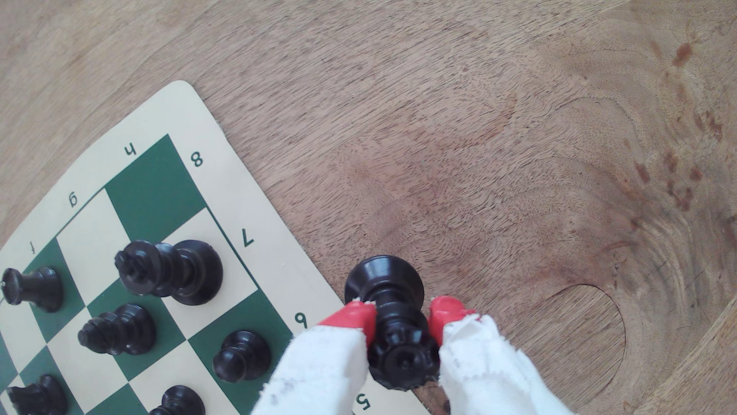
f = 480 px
depth of the point at x=26, y=176 ... 6.6 in
line length the point at x=574, y=193 to the point at x=700, y=194 ... 3.3 in
3D dist the point at x=324, y=148 to the point at x=455, y=118 ... 2.1 in
the point at x=35, y=348 depth ... 6.0 in
